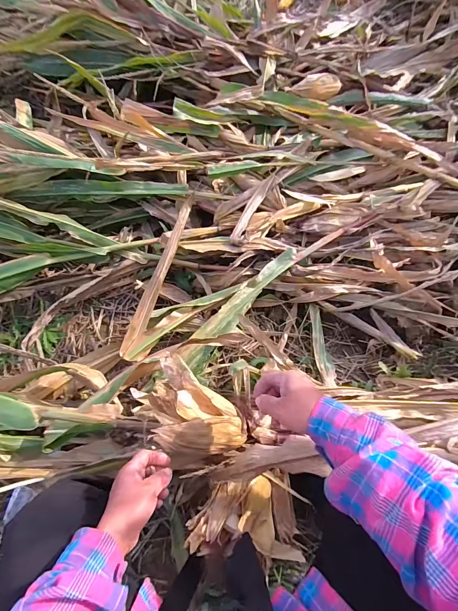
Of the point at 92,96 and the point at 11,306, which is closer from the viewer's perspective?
the point at 11,306

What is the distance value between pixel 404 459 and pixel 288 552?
1.156ft

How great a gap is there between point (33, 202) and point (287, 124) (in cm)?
82.7

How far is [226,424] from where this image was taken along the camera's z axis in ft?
1.70

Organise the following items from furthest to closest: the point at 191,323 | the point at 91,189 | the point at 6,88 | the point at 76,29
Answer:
the point at 6,88 > the point at 76,29 > the point at 91,189 > the point at 191,323

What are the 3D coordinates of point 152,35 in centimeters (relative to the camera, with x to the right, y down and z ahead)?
(-26.3, -92.8, 107.4)

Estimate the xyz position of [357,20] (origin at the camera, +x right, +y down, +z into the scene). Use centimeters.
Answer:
(46.4, -102.5, 112.5)

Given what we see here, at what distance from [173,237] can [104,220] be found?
0.40 m

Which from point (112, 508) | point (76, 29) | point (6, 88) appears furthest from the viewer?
point (6, 88)

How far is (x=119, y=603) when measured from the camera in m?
0.30

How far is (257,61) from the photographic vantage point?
1.03m

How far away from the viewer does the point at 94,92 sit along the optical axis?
1.11 meters

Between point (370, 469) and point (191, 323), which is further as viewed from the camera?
point (191, 323)

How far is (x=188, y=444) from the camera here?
0.49m

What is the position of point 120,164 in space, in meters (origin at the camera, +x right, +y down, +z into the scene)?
(-0.287, -0.375, 0.828)

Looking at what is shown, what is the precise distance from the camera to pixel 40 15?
41.59 inches

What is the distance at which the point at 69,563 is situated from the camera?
12.38 inches

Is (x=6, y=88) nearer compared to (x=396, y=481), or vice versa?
(x=396, y=481)

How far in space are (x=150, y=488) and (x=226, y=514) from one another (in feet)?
0.51

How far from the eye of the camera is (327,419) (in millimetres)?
339

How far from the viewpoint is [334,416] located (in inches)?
13.26

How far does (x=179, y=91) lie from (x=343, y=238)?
0.79 metres

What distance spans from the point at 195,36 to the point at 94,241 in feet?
2.67
